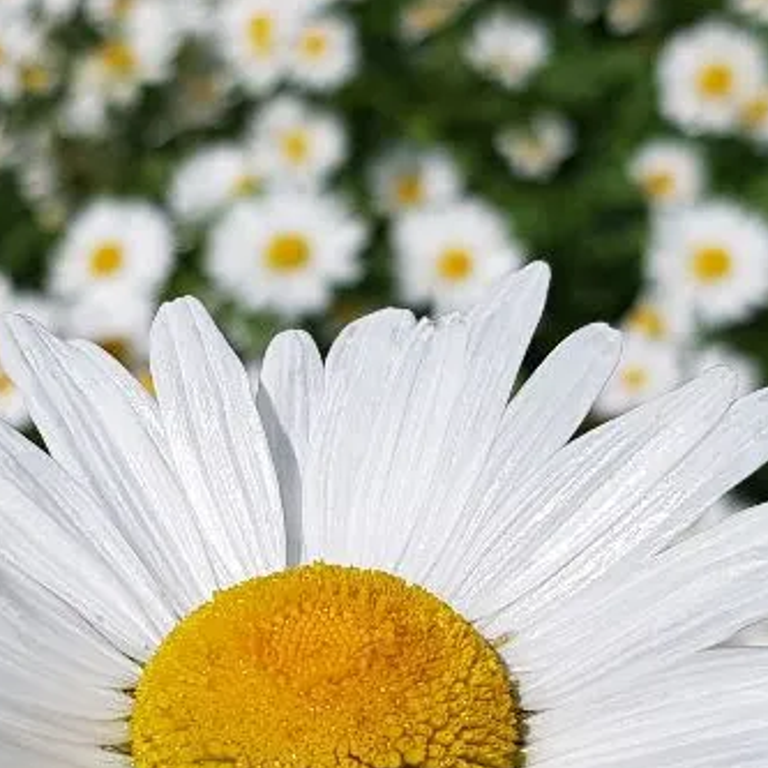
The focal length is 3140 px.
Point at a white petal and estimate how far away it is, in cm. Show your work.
Position in the image: (111, 450)
Edge pixels: (24, 319), (206, 598)
Apparent size = sqrt((206 - 24)^2 + (598 - 319)^2) = 333 px
Actual size ≈ 1.8 cm
Distance from the camera = focal length * actual size / apparent size = 3140 * 1.8 / 333 = 17.0 cm
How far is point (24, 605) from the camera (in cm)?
16.5
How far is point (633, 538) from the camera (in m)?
0.166
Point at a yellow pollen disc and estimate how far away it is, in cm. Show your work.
Position in the image: (321, 725)
Edge pixels: (132, 734), (515, 716)
Apparent size = sqrt((515 - 132)^2 + (734 - 716)^2) = 383 px
Actual size ≈ 1.9 cm
Distance from the camera = focal length * actual size / apparent size = 3140 * 1.9 / 383 = 15.6 cm
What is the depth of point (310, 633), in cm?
15.6
